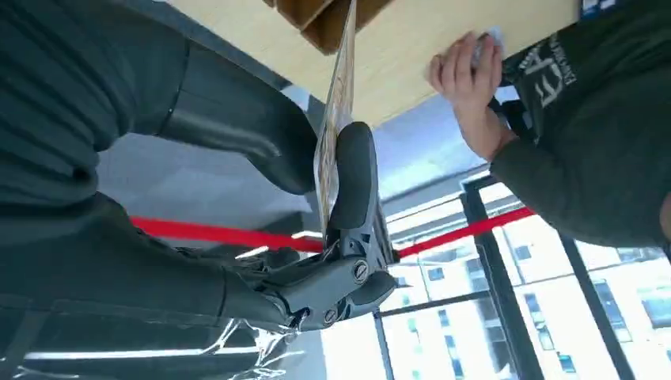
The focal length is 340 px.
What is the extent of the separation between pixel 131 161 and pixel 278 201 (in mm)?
1285

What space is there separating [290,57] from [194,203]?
2.52m

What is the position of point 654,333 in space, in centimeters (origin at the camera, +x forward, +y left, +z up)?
(270.0, -253.1, -112.4)

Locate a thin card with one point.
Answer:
(340, 95)

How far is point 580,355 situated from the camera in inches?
114.58

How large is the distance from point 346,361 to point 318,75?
3146 mm

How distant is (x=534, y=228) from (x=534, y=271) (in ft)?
1.38

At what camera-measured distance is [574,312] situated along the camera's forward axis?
3.02 meters

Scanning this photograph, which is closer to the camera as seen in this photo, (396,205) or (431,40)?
(431,40)

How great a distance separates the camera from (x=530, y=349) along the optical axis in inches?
112.32

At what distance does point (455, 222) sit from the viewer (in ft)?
12.75

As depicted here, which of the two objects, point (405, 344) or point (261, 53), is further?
point (405, 344)

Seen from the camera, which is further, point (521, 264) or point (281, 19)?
point (521, 264)

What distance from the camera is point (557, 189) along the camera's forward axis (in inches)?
25.45

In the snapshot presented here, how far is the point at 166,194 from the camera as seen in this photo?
8.283 feet

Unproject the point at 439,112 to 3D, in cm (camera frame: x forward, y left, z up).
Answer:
(223.8, -67.7, 52.6)

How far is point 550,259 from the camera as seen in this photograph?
329.2 cm

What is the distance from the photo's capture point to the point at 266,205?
122.30 inches
